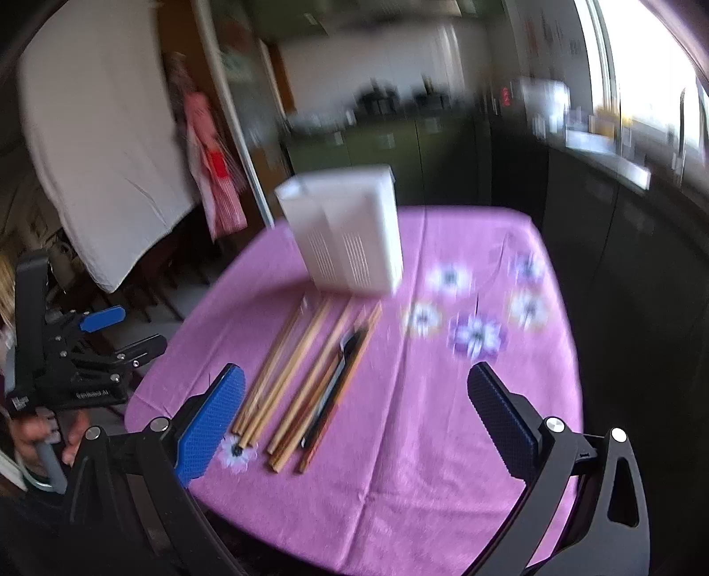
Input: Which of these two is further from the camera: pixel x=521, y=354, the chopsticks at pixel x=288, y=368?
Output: the chopsticks at pixel x=288, y=368
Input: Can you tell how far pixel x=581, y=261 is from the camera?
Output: 0.700 m
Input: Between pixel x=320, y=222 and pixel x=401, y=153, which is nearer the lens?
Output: pixel x=320, y=222
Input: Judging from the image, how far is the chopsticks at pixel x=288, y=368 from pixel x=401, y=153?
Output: 1.701 m
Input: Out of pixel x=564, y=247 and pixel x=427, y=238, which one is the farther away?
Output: pixel x=564, y=247
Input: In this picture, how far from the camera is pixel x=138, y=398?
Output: 0.305 m
